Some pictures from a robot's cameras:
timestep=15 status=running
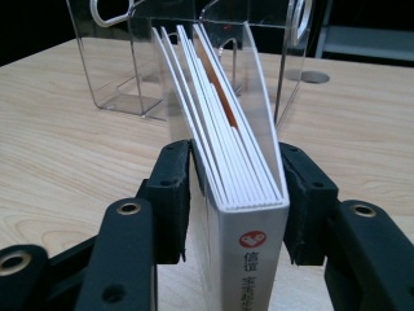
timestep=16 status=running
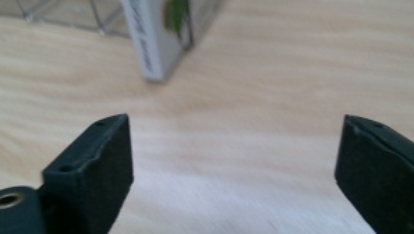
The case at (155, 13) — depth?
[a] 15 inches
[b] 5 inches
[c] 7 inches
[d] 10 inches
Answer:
[c] 7 inches
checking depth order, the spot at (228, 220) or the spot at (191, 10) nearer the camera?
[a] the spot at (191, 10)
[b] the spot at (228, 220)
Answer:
[b] the spot at (228, 220)
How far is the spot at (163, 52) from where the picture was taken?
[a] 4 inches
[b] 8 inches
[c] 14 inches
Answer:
[b] 8 inches
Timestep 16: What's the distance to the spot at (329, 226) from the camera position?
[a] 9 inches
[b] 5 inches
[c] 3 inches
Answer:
[b] 5 inches
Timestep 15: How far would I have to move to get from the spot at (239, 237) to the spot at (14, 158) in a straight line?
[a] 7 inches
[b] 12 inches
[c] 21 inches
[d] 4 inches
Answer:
[b] 12 inches
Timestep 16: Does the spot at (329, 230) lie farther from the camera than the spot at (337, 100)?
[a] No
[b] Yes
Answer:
[a] No
